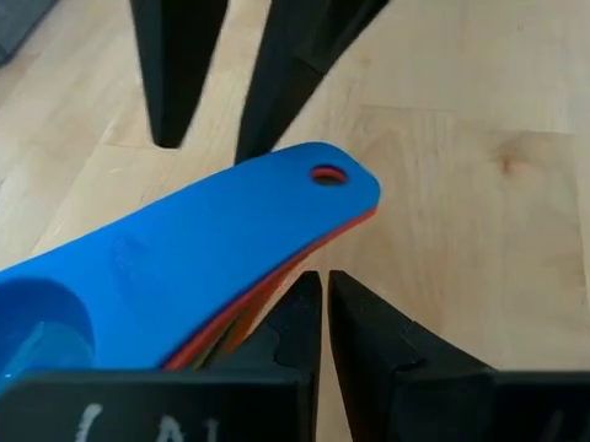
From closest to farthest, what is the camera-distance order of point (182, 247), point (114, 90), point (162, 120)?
point (182, 247) → point (162, 120) → point (114, 90)

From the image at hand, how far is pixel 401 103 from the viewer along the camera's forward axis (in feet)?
0.647

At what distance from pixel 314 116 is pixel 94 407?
185 mm

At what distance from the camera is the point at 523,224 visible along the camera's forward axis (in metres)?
0.154

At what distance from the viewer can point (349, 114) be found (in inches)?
7.84

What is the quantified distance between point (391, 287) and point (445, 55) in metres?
0.133

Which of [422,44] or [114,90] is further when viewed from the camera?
[114,90]

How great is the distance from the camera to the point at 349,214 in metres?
0.099

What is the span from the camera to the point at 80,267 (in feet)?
0.294

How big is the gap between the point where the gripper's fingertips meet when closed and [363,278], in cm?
4.8

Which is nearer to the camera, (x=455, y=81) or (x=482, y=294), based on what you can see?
(x=482, y=294)

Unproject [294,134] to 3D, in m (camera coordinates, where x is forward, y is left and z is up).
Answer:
(0.199, 0.000, 0.043)

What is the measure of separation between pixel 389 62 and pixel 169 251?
0.566 feet

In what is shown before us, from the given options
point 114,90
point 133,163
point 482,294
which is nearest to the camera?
point 482,294

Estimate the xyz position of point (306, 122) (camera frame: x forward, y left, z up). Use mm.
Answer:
(201, -6, 50)

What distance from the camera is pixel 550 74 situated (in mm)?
191

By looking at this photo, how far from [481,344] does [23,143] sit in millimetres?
260

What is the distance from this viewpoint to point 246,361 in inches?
2.38

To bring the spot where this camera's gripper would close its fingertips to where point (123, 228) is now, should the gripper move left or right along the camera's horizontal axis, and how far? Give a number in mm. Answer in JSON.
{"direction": "left", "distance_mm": 49}

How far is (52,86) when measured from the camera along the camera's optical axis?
25.6 centimetres

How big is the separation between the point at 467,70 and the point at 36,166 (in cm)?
23.7

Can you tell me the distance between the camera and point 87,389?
0.034m

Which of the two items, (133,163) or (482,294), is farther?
(133,163)

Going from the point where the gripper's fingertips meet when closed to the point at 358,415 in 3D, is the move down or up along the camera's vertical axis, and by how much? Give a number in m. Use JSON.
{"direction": "down", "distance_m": 0.018}

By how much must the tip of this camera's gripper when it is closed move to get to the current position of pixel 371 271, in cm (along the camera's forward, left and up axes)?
(4.5, -2.3, 0.0)

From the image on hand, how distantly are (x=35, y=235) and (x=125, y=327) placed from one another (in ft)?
0.483

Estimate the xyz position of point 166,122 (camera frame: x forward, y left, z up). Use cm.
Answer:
(12.0, 3.9, 3.0)
